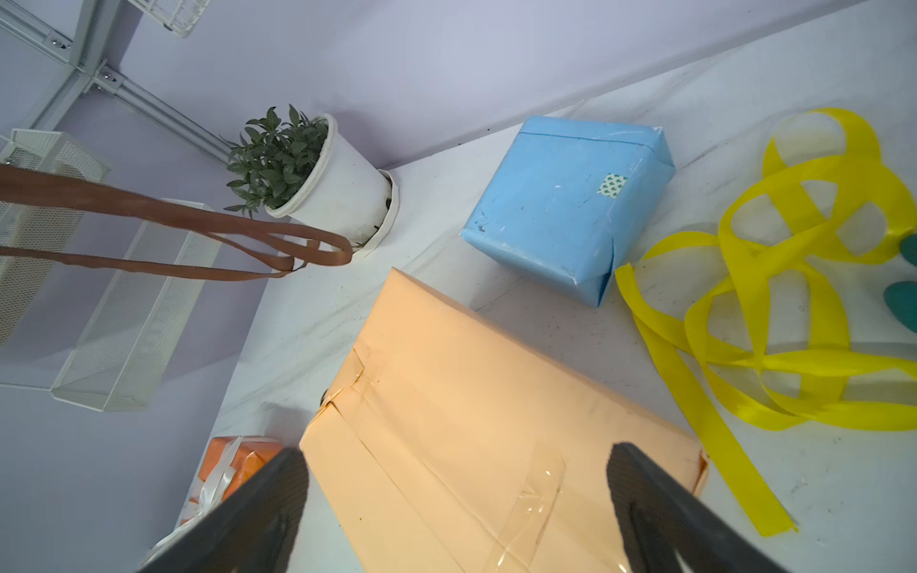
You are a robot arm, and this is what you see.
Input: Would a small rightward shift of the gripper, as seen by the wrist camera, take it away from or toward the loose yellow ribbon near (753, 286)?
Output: toward
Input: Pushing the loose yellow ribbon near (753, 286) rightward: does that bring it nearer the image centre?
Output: no
